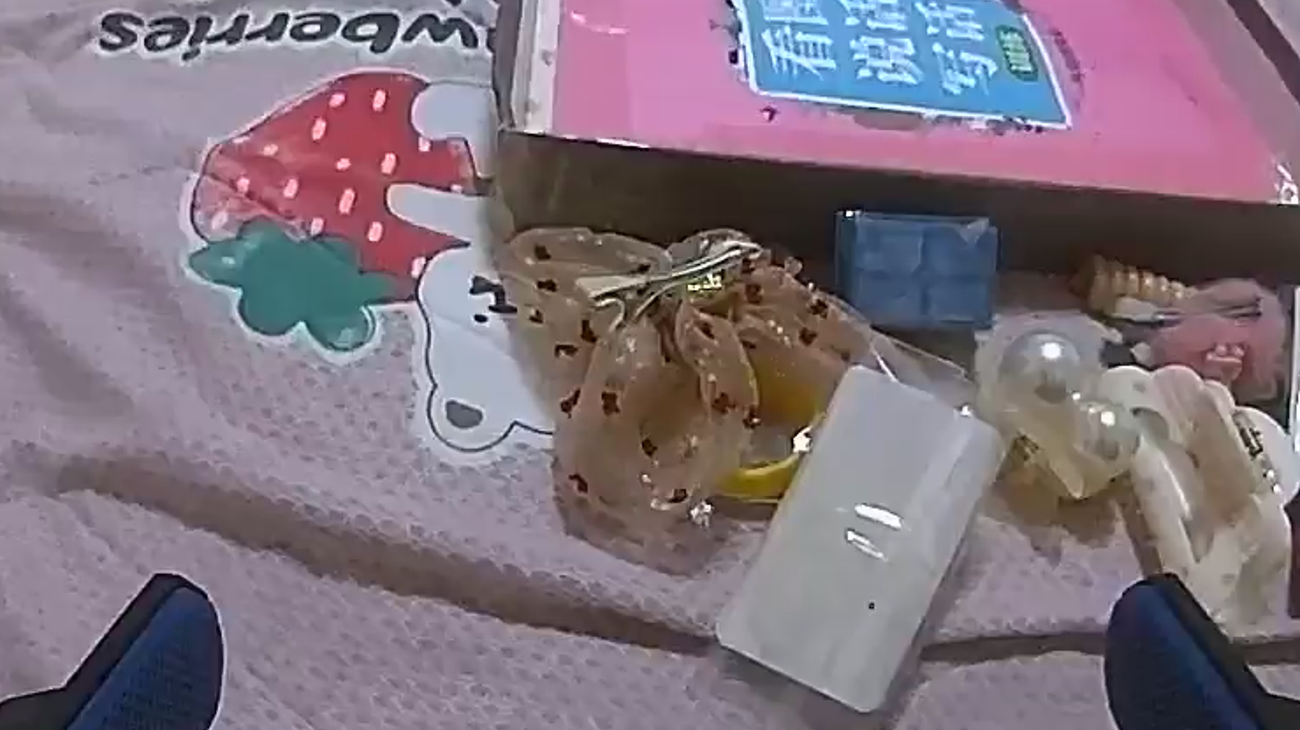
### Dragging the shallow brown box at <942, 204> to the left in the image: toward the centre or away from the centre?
toward the centre

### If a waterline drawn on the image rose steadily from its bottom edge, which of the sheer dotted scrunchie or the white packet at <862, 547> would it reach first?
the white packet

